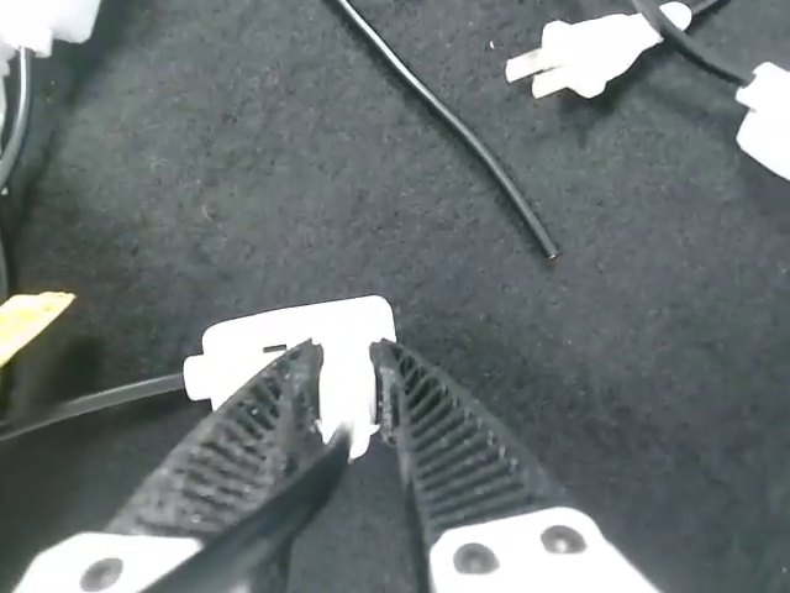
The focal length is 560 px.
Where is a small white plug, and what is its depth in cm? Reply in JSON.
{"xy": [763, 135], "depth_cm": 14.8}
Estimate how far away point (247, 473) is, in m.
0.089
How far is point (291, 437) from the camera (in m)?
0.099
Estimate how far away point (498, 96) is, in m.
0.152
